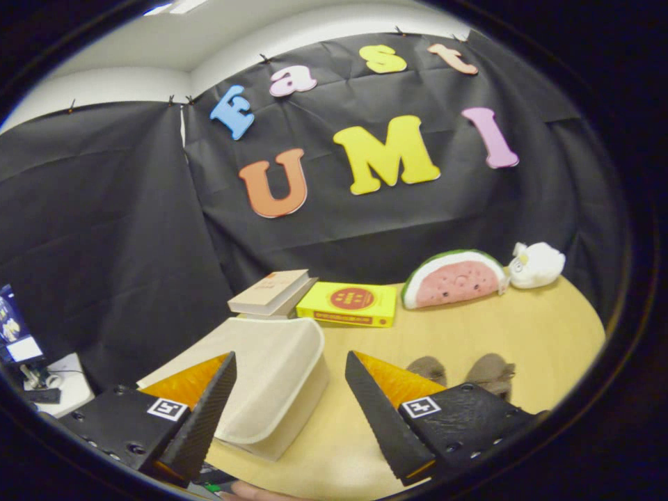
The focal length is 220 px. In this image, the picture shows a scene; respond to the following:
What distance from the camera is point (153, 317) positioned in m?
0.744

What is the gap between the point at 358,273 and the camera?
0.935 metres

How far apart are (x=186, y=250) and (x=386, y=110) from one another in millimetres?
1218

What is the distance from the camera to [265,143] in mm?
932

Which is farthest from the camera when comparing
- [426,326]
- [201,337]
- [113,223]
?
[201,337]

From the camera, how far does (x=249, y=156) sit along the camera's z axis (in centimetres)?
96.8

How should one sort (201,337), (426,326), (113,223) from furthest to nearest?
1. (201,337)
2. (113,223)
3. (426,326)

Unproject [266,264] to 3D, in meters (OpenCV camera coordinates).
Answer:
(-0.319, 0.074, 1.040)

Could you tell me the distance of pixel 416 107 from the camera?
69.8 centimetres

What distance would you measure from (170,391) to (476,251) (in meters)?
0.685

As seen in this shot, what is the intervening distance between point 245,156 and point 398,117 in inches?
29.75

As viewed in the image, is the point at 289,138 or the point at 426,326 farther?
the point at 289,138

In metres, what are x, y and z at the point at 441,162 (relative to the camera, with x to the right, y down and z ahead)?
(0.434, -0.387, 0.737)

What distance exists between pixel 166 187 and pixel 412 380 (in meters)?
1.313

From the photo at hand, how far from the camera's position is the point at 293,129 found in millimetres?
875

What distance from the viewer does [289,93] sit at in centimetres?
82.0

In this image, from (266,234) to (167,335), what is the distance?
769mm

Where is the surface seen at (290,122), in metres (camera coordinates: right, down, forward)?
(-0.174, -0.690, 0.870)

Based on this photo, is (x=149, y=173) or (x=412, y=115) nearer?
(x=412, y=115)

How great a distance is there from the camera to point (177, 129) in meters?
0.951

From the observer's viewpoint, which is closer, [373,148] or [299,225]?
[373,148]

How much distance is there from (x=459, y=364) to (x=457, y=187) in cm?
70.5

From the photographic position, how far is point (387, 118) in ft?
2.458
